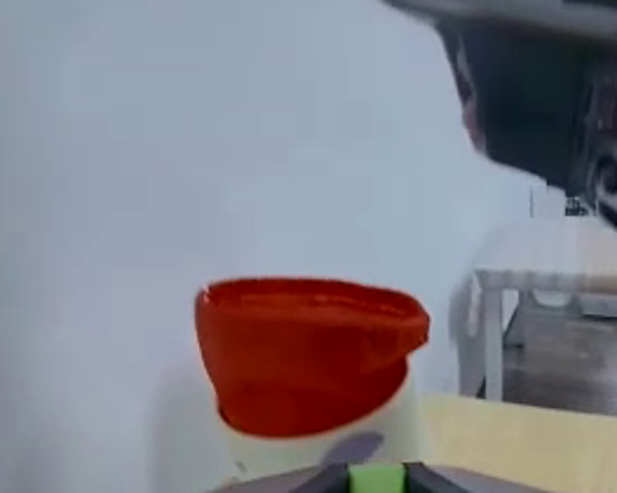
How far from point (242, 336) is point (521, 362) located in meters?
2.07

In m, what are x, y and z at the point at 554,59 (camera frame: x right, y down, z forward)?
(0.090, -0.074, 0.109)

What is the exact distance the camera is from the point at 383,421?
0.22 m

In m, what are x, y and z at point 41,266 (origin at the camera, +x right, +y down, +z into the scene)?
(-0.244, 0.012, 0.293)

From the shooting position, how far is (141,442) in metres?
0.35

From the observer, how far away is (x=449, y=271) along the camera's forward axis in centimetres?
111.8

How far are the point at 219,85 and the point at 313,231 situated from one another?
0.26 m

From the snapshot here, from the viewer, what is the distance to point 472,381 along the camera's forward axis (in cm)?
138.0

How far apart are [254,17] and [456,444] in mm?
658

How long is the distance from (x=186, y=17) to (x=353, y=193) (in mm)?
407

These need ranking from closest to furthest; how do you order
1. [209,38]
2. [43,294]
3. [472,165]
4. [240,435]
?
[240,435]
[43,294]
[209,38]
[472,165]

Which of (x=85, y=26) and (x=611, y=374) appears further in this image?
(x=611, y=374)

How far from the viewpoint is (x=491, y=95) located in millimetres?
126

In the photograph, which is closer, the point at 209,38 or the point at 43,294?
the point at 43,294

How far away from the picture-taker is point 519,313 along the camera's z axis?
2.06 metres

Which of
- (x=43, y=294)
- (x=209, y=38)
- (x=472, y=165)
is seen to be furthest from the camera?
(x=472, y=165)

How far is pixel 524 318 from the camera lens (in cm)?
210.4

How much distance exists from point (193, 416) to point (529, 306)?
2610mm

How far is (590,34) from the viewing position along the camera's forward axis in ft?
0.26

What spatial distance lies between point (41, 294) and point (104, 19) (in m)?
0.28

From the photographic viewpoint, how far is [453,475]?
0.280ft

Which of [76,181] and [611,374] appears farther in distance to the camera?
[611,374]

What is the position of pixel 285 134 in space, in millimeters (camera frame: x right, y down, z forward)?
(-37, -169, 536)
